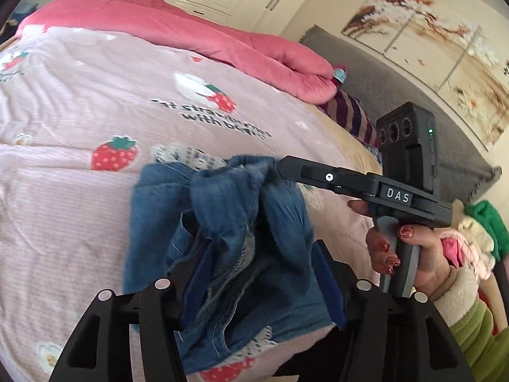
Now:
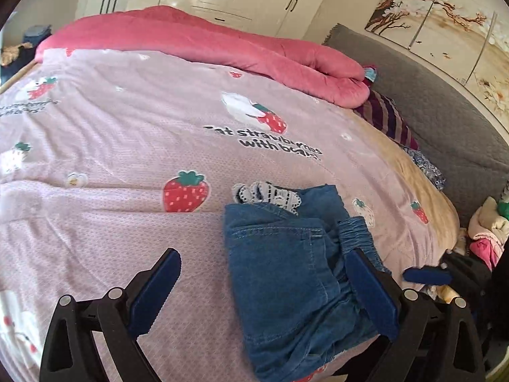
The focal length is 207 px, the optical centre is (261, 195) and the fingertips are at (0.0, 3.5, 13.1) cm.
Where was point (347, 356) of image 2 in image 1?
[284, 351]
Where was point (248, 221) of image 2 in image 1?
[154, 180]
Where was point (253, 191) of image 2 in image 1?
[171, 152]
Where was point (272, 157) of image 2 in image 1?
[212, 131]
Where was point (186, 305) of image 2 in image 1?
[88, 264]
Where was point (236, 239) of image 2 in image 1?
[138, 197]
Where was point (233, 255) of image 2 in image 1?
[132, 213]
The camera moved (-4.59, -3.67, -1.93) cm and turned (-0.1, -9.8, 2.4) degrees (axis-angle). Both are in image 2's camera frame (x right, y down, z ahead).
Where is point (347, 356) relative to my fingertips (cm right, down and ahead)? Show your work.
Same point in image 1: (284, 351)
Lens distortion: too large to triangulate
Estimated depth ≈ 17.3 cm
Right of the camera ≈ 10.1 cm
Down from the camera ≈ 19.1 cm
From the fingertips = (right, down, depth) − fingertips = (10.1, 19.1, 17.3) − (0.0, 3.5, 13.1) = (10.1, 15.6, 4.2) cm
If I closed now, would that point be between the fingertips? no
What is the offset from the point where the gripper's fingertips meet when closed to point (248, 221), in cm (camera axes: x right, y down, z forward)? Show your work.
Same point in image 1: (154, 180)
Lens distortion: too large to triangulate
Estimated depth ≈ 19.8 cm
Right of the camera = (x − centre x) × depth ÷ focal length = (248 − 261) × 19.8 ÷ 207 = -1.2 cm
Down from the camera = (y − centre y) × depth ÷ focal length = (221 − 195) × 19.8 ÷ 207 = 2.5 cm
From the fingertips = (right, down, depth) − fingertips = (-1.2, 2.5, 19.8) − (0.0, 3.5, 13.1) = (-1.2, -1.0, 6.7) cm
If I closed now, would that point be between the fingertips? no
